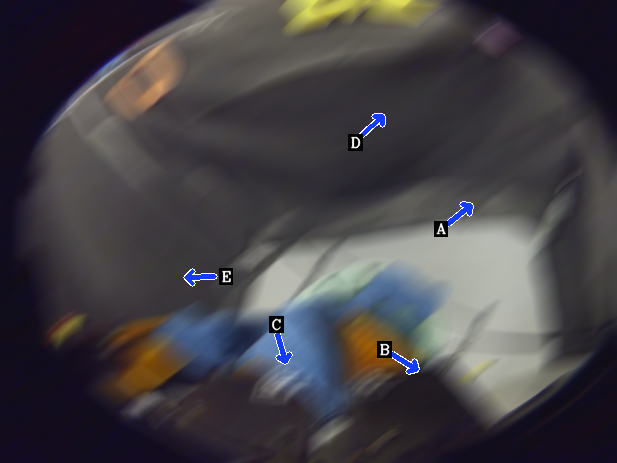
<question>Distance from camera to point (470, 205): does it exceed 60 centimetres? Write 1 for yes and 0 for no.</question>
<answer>1</answer>
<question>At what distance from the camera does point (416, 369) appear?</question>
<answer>The camera is separated from point (416, 369) by 5.7 centimetres.</answer>
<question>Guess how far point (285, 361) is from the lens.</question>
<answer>The image puts point (285, 361) at a depth of 7.5 centimetres.</answer>
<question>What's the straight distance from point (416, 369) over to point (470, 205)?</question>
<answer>As the crow flies, point (416, 369) to point (470, 205) is 104.3 centimetres.</answer>
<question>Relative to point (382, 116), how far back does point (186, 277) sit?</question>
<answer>Relative to the camera, point (186, 277) is deeper than point (382, 116) by 50.9 centimetres.</answer>
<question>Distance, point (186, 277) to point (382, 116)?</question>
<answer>Point (186, 277) and point (382, 116) are 127.9 centimetres apart.</answer>
